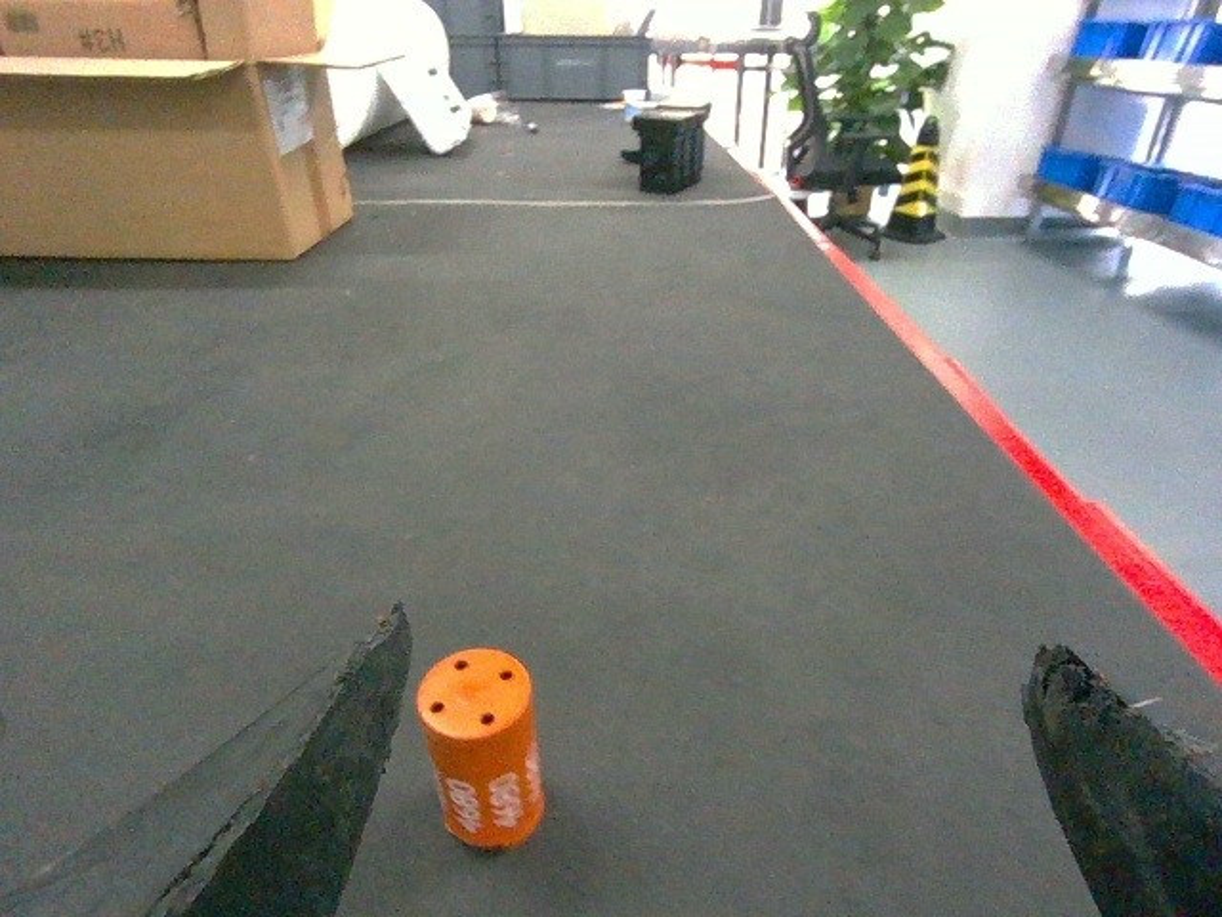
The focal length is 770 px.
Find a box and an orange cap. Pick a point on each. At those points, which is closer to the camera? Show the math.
Box: at (107, 37), depth ≈ 95.4 cm
Orange cap: at (472, 698), depth ≈ 30.1 cm
Comparison: 30.1 < 95.4
Closer to the camera: orange cap
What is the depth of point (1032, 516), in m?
0.557
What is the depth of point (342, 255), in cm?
110.1
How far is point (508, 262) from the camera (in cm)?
107.3
